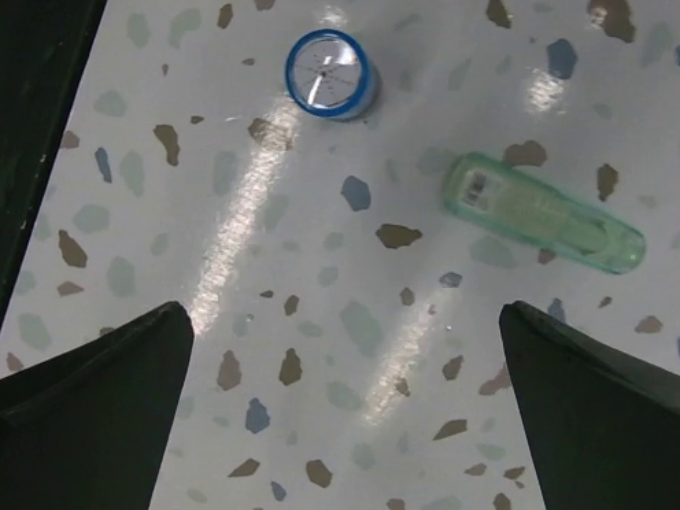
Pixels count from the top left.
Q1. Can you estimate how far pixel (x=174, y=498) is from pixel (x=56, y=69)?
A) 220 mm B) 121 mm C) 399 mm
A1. A

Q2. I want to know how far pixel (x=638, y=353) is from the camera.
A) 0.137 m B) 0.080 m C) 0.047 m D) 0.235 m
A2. D

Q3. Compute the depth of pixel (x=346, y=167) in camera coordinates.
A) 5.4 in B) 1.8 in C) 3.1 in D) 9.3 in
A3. D

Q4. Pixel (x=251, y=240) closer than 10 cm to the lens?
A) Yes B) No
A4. B

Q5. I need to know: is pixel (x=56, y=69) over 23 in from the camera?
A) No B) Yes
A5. A

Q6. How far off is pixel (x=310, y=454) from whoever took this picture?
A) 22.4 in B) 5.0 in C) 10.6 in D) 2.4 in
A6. C

